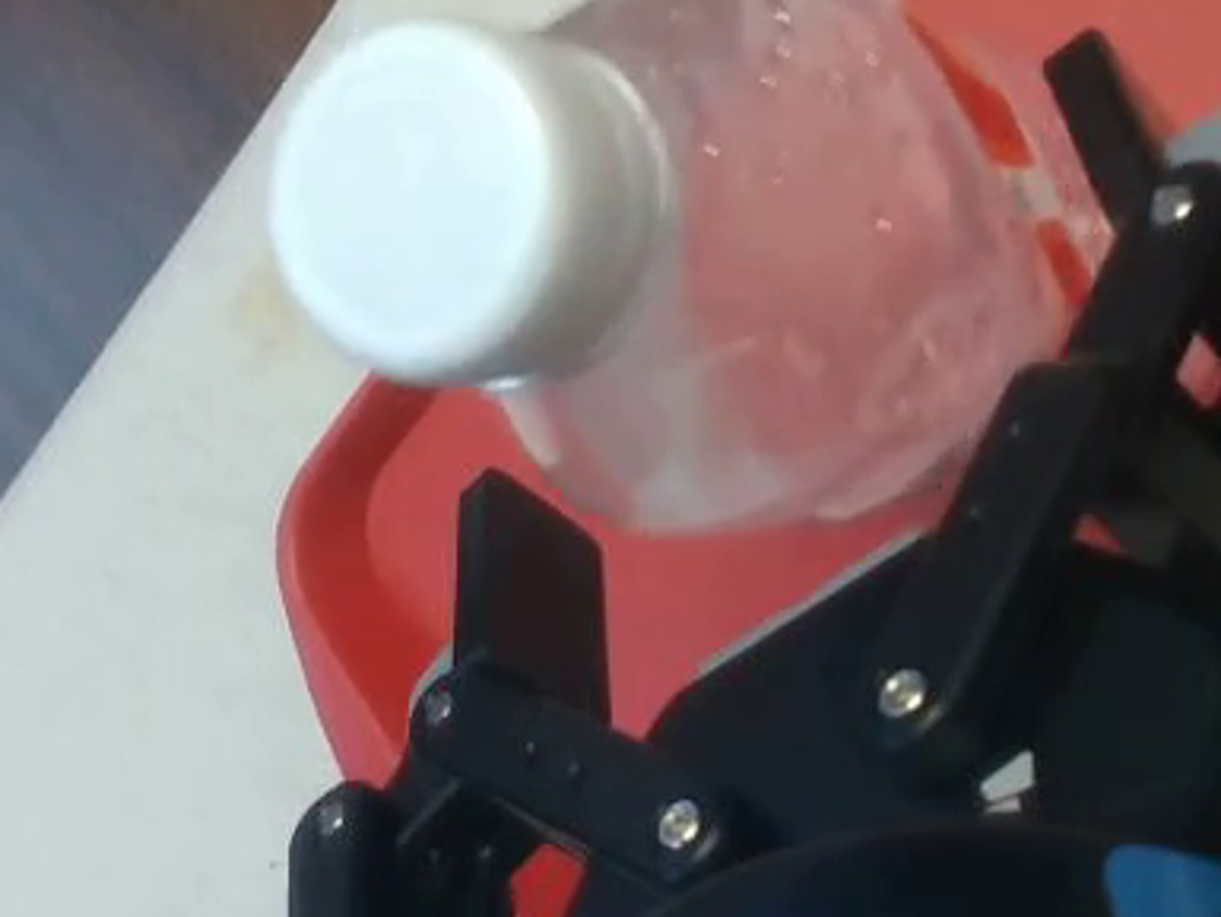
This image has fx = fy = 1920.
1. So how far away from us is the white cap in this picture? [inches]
6.5 inches
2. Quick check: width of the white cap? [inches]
1.4 inches
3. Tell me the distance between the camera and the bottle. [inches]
7.5 inches
